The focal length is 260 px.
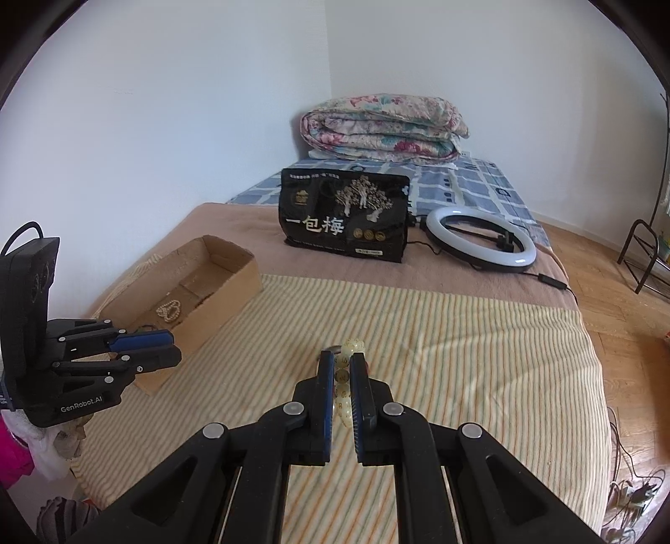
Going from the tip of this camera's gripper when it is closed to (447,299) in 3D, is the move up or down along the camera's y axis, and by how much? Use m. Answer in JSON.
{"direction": "up", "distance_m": 0.024}

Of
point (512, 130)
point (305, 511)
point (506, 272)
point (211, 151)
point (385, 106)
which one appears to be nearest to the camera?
point (305, 511)

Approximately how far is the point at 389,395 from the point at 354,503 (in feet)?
0.58

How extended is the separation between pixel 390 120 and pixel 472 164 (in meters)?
0.51

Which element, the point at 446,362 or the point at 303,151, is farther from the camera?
the point at 303,151

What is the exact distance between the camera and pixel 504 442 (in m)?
0.19

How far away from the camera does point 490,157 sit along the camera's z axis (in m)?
1.19

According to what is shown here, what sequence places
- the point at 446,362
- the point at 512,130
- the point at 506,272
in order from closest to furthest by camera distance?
the point at 446,362, the point at 506,272, the point at 512,130

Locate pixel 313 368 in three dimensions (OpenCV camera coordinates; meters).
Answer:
(-0.028, 0.091, 0.291)

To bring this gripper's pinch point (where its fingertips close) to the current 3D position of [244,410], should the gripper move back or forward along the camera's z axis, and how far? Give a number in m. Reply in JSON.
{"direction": "forward", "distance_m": 0.122}

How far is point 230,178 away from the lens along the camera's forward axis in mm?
791

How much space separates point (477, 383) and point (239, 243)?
1.676 ft

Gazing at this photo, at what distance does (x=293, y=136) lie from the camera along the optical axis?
106.7 cm

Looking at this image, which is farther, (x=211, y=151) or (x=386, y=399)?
(x=211, y=151)

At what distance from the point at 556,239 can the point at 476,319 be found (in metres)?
1.45

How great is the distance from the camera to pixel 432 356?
28.9 cm

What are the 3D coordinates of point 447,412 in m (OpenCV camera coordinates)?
(0.118, 0.129, 0.234)

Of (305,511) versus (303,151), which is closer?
(305,511)

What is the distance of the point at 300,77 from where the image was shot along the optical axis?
0.95 metres

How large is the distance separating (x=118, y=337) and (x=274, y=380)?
17.9 centimetres

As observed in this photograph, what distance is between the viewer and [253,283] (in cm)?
37.7

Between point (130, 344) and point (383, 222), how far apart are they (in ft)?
1.25

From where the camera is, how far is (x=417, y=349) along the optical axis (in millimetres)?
296

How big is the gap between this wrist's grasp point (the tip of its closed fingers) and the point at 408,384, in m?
0.17

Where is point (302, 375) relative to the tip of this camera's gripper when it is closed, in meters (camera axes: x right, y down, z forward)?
(-0.041, 0.061, 0.155)

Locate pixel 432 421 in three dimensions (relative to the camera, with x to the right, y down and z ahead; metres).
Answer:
(0.099, 0.135, 0.230)

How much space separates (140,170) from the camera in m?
0.46
